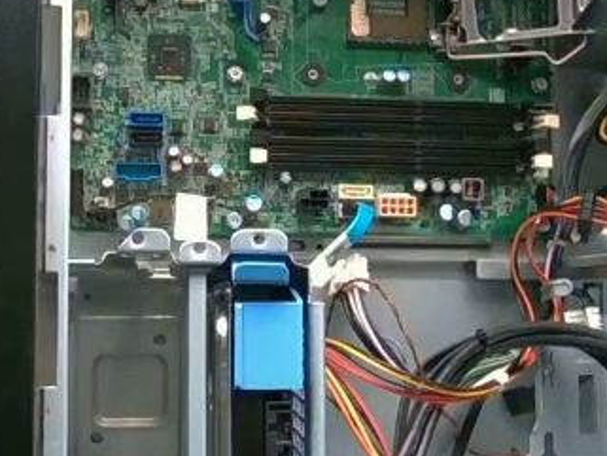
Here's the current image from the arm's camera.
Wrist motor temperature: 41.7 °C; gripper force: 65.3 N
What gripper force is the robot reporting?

65.3 N

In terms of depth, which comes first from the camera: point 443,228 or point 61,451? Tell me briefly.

Point 61,451, by the look of it.

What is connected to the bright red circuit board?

The circuit board is green, not red.

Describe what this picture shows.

It shows the inside of an open desktop computer case, with a green circuit board at the top, a metal drive bay with a blue plastic part below it, and bundles of cables on the right.

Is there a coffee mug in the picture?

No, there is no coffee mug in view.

